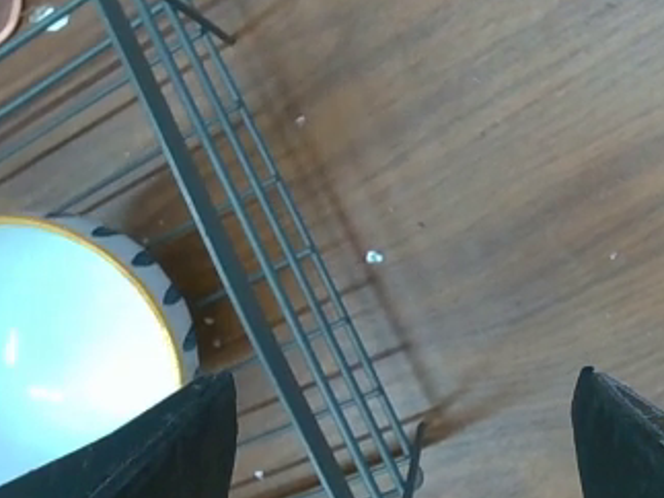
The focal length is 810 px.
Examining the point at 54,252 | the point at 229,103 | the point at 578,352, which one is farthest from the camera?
the point at 229,103

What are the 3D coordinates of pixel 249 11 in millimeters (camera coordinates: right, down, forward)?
(-31, -93, 326)

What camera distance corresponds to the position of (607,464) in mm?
119

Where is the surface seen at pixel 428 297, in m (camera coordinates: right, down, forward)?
(0.039, 0.019, 0.322)

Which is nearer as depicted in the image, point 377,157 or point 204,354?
point 377,157

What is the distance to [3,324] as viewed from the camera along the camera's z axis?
293 millimetres

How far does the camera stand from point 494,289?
1.023 ft

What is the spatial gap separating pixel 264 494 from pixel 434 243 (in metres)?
0.142

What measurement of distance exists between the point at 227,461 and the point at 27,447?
0.183 m

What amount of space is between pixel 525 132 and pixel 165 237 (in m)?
0.159

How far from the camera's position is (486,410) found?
0.322 metres

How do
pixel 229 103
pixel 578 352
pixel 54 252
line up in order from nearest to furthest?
pixel 54 252
pixel 578 352
pixel 229 103

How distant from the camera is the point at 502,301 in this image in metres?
0.311

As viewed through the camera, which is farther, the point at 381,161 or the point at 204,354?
the point at 204,354

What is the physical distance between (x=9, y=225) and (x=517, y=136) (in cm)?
18.0

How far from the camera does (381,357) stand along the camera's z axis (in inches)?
13.13

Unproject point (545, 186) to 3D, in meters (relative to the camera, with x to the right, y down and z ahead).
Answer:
(0.080, -0.023, 0.298)

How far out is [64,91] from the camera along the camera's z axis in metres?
0.361

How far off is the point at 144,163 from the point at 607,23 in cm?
19.5

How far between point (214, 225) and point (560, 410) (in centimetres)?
16.6

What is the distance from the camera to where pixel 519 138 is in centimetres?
29.8

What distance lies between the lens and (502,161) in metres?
0.302

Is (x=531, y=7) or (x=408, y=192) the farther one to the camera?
(x=408, y=192)
